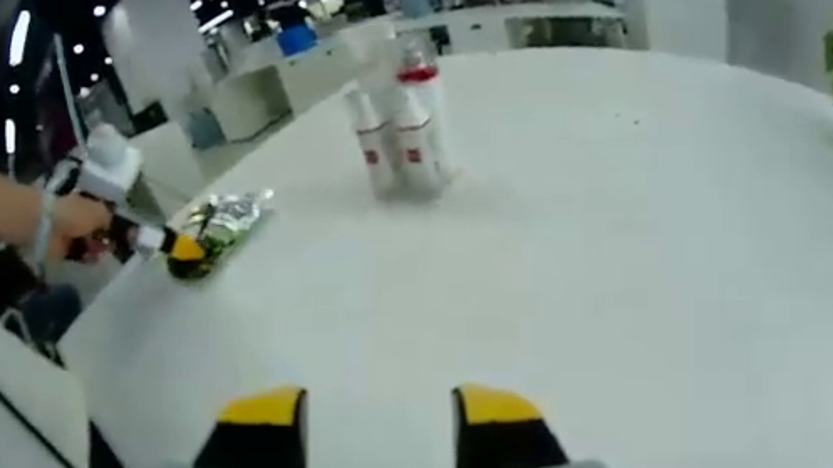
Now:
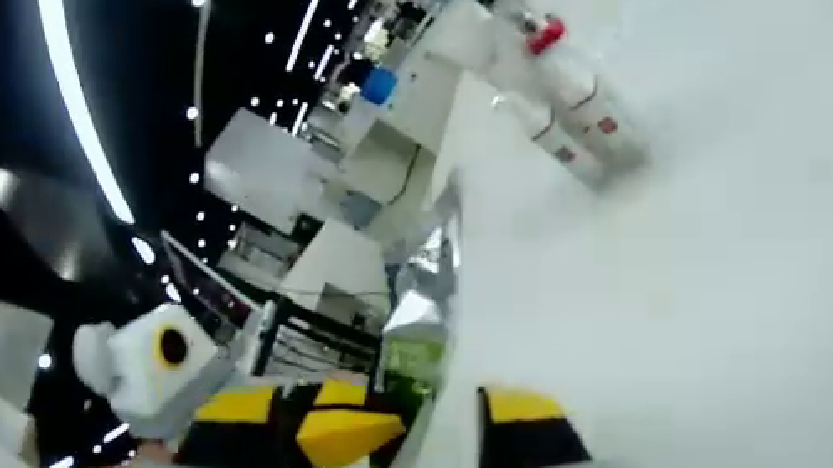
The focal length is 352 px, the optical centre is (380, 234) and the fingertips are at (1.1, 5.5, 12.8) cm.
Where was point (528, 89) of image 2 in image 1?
[377, 97]
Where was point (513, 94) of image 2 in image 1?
[366, 95]
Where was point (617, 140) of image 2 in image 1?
[416, 170]
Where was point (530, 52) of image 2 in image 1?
[397, 76]
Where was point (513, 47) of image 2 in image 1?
[390, 66]
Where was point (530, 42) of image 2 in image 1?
[403, 70]
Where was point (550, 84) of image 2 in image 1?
[394, 104]
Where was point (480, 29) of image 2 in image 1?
[380, 41]
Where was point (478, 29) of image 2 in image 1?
[379, 40]
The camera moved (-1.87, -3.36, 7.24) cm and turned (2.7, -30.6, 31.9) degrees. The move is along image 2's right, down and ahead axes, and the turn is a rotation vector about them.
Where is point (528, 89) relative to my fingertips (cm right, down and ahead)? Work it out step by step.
Same point in image 1: (377, 97)
Lens distortion: too large to triangulate
Depth by eye ≈ 24.5 cm
Right of the camera ≈ 11.8 cm
Down from the camera ≈ -11.5 cm
From the fingertips = (right, down, depth) − fingertips = (11.8, -11.5, 24.5) − (1.1, 5.5, 12.8) = (10.7, -17.0, 11.7) cm
If I closed now, would that point be between the fingertips? no
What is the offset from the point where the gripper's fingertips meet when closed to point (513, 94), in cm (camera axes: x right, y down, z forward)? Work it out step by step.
Same point in image 1: (366, 95)
Lens distortion: too large to triangulate
Depth by eye ≈ 25.0 cm
Right of the camera ≈ 10.6 cm
Down from the camera ≈ -11.1 cm
From the fingertips = (right, down, depth) − fingertips = (10.6, -11.1, 25.0) − (1.1, 5.5, 12.8) = (9.5, -16.6, 12.2) cm
If I closed now, would that point be between the fingertips? no
